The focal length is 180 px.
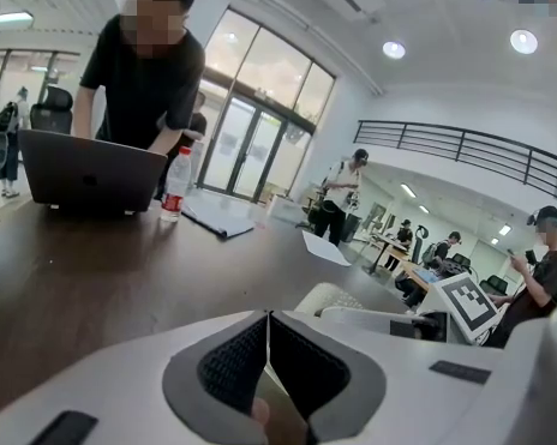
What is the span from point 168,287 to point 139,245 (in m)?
0.142

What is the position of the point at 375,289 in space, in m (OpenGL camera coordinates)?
(0.369, -0.254, -0.628)

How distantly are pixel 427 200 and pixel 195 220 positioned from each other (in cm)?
564.3

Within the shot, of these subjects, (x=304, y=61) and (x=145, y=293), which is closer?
(x=145, y=293)

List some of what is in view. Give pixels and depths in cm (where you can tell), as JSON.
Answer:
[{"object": "cup", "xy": [340, 300]}, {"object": "laptop", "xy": [93, 170]}, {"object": "bottle", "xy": [177, 185], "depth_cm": 46.5}]

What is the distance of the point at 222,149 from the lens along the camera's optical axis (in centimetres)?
372.9

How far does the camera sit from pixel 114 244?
0.297 metres

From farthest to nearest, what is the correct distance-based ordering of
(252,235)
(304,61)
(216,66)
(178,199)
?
(304,61) > (216,66) > (252,235) > (178,199)

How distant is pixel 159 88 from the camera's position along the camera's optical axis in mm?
472

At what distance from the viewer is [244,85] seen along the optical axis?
131.00 inches

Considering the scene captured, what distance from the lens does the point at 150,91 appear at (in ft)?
1.536

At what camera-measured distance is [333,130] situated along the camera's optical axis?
4336 mm

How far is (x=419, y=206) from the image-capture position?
14.374 feet

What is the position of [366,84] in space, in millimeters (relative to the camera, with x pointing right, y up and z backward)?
(2477, 3794, -4061)

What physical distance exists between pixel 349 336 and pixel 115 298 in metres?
0.314

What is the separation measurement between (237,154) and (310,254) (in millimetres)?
3772

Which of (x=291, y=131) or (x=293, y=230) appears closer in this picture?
(x=293, y=230)

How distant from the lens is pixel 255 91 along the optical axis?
347.1 cm
